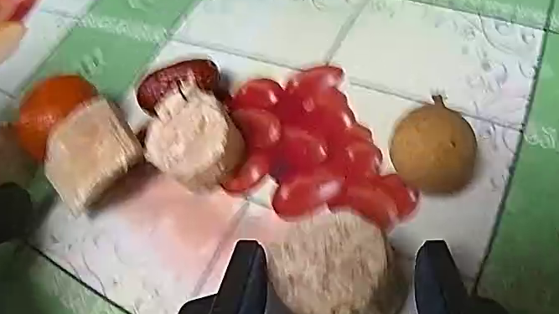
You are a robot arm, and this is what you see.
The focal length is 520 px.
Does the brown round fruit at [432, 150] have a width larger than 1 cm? Yes
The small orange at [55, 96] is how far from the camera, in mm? 152 mm
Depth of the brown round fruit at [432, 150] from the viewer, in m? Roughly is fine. 0.13 m
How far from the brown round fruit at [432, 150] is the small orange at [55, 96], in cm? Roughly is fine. 12 cm
